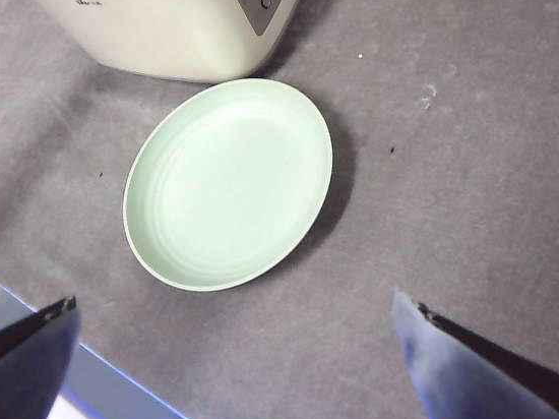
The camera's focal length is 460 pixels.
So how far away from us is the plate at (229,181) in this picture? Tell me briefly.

Looks like 412 mm.

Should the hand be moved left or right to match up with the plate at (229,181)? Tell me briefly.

It's left for the plate at (229,181).

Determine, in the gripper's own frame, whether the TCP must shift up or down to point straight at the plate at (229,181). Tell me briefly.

Move down.

